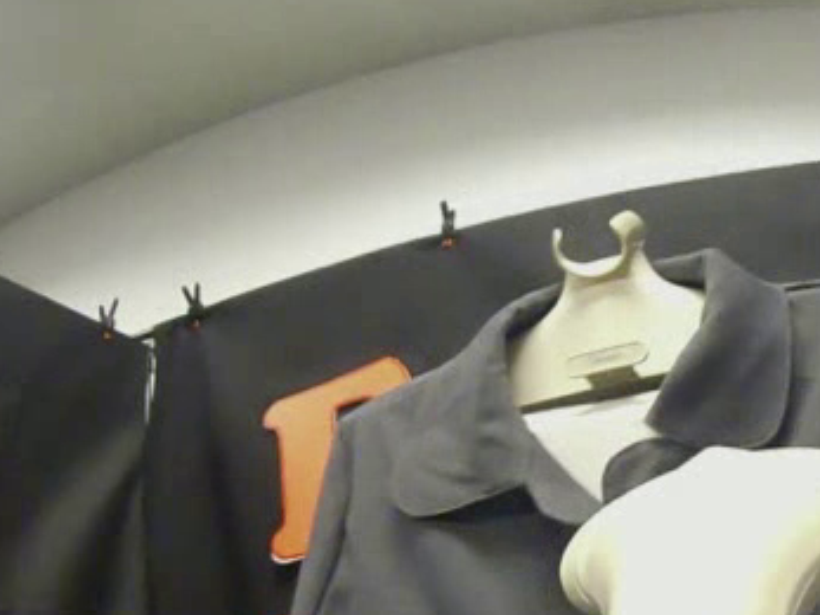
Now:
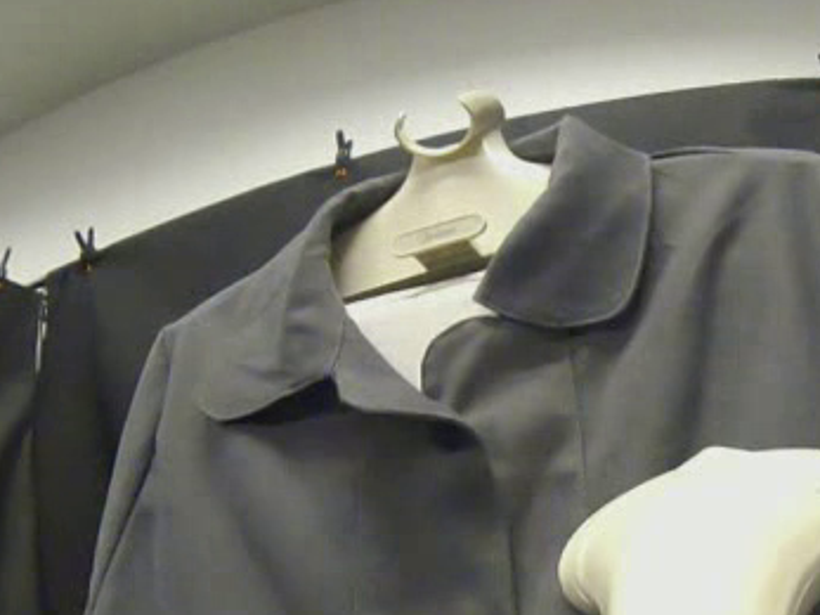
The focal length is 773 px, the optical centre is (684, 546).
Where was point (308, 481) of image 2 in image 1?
[499, 573]
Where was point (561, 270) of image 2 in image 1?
[720, 401]
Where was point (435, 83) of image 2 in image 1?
[533, 150]
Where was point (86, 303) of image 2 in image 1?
[196, 358]
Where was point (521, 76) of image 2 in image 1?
[617, 145]
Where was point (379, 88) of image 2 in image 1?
[478, 152]
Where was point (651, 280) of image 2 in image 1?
[795, 410]
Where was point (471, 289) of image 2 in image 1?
[640, 412]
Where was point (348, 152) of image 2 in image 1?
[452, 222]
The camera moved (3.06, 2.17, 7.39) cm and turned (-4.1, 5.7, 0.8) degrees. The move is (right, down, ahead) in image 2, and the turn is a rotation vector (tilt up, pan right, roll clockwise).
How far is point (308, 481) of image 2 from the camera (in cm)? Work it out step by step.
Same point in image 1: (499, 573)
Lens distortion: too large to triangulate
Estimated depth ~ 30.5 cm
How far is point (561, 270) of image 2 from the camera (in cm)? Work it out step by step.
Same point in image 1: (720, 401)
Lens distortion: too large to triangulate
Estimated depth ~ 30.9 cm
